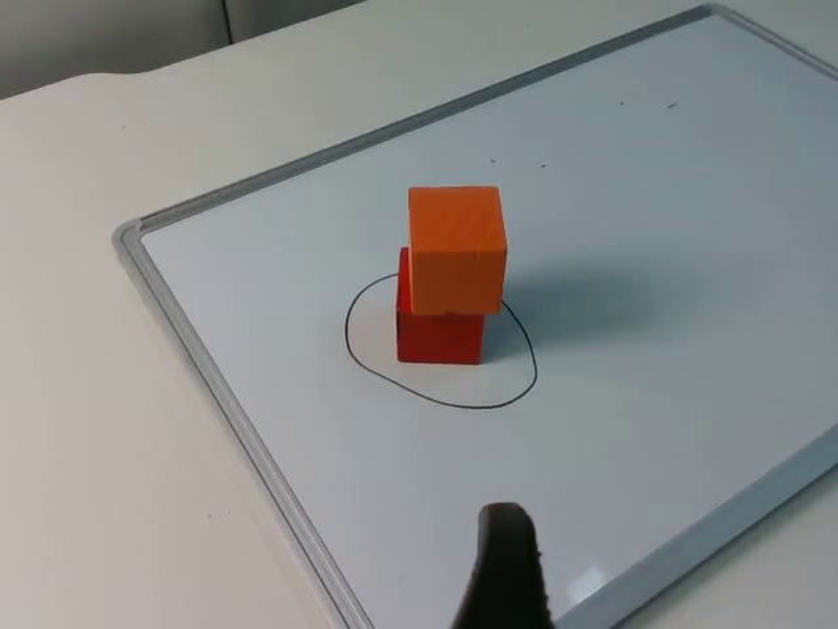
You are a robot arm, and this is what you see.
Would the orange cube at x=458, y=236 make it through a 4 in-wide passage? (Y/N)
Y.
